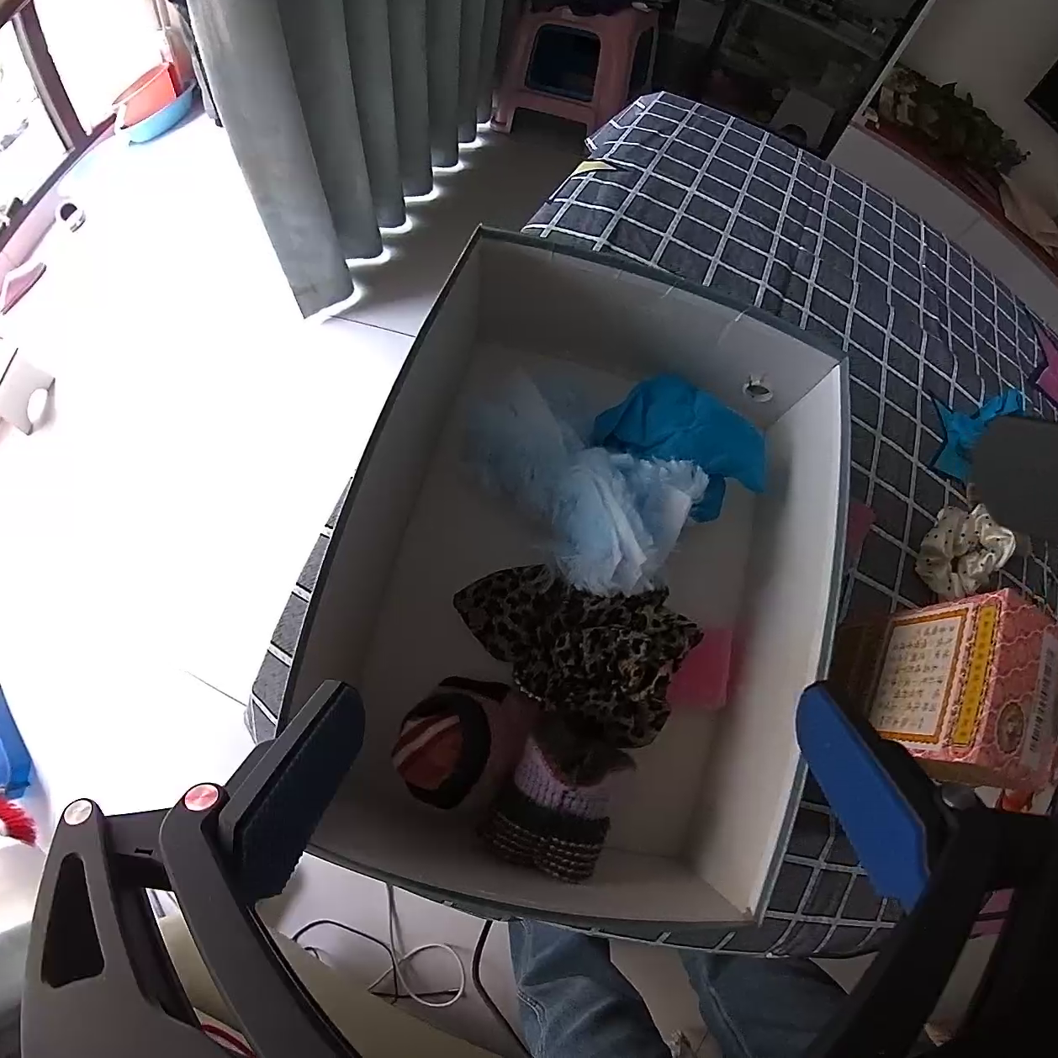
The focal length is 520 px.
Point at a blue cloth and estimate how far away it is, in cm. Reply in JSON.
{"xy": [681, 432], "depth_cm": 24.8}
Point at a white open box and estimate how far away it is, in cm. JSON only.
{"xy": [833, 504], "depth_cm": 22.0}
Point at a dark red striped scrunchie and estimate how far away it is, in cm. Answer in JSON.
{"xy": [441, 743], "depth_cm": 21.3}
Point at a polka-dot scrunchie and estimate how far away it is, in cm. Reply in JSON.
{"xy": [967, 550], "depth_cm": 30.5}
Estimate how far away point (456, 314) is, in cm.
22.9
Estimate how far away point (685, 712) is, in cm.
27.0
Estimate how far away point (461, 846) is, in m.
0.200
